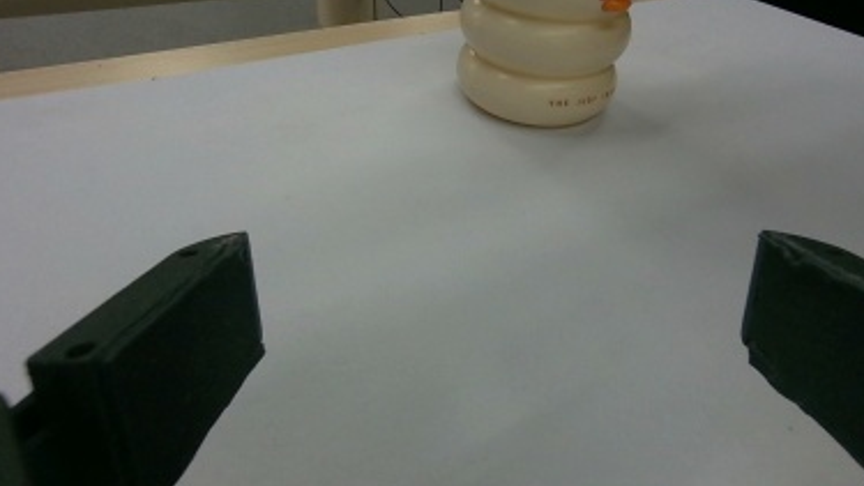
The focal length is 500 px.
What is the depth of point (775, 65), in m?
0.426
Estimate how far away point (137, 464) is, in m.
0.059
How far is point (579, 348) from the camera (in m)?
0.191
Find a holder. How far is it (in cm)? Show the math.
Position in the image: (544, 33)
Opposite edges: (464, 31), (630, 31)
Size in pixels = 630 - 464 = 166 px
Physical size ≈ 9.5 cm
Depth = focal length · physical size / size in pixels = 500 · 9.5 / 166 = 28.6 cm
